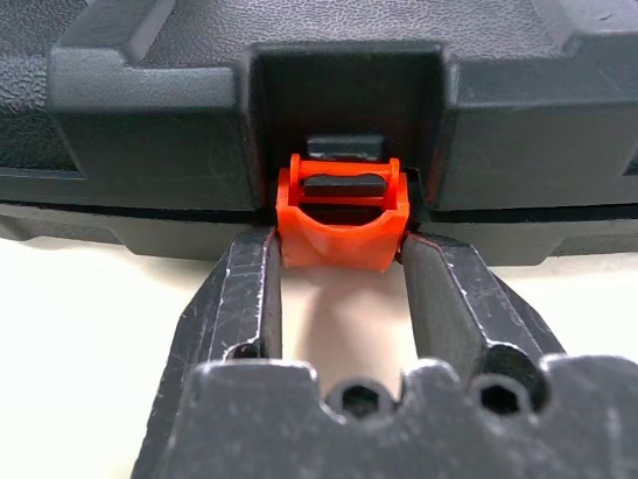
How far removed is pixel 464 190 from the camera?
3.64 inches

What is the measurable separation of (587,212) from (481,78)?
0.043 metres

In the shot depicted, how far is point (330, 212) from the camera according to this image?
10.3 cm

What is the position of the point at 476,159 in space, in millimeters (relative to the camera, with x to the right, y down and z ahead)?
(30, -15, 87)

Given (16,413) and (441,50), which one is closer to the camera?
(441,50)

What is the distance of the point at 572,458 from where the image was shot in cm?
4.6

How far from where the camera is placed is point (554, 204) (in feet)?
0.314

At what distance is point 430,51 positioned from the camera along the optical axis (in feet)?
0.275

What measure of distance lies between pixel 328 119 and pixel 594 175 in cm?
5.3

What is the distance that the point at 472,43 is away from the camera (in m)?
0.085

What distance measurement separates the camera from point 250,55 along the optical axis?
0.086 metres

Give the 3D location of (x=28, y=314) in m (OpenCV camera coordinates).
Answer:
(-0.080, 0.021, 0.124)

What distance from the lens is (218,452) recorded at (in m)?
0.047

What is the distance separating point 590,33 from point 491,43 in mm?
17

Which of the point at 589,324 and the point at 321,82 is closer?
the point at 321,82

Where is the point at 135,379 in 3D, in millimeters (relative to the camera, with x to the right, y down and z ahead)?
(-45, 34, 113)

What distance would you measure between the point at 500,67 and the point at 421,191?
0.029 m

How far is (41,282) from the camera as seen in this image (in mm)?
130

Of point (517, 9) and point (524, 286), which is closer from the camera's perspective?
point (517, 9)

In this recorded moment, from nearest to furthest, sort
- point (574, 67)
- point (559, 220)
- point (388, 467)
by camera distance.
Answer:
1. point (388, 467)
2. point (574, 67)
3. point (559, 220)

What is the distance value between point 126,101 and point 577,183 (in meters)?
0.089

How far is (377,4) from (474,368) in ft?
0.247

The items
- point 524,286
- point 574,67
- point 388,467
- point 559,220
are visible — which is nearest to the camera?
point 388,467
